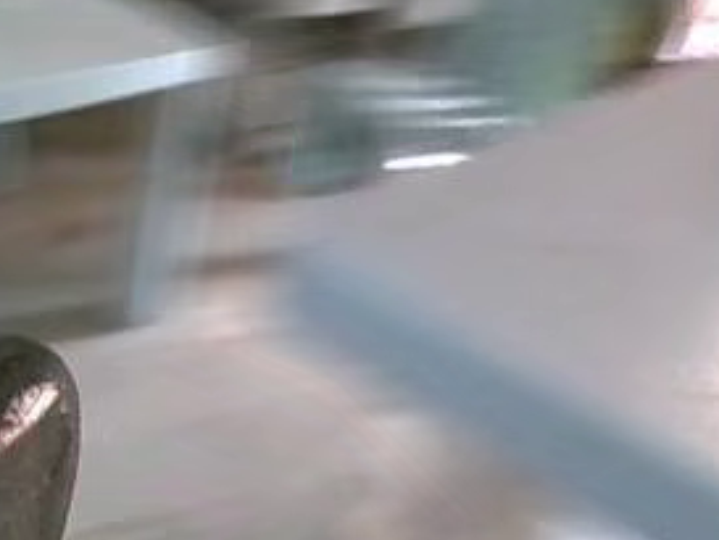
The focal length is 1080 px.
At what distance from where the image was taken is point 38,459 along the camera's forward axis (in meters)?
0.09

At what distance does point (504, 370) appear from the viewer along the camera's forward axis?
1.326ft

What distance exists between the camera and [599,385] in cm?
40.8

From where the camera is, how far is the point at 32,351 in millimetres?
129

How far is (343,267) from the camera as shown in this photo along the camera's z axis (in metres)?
0.45

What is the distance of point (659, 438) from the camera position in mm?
386
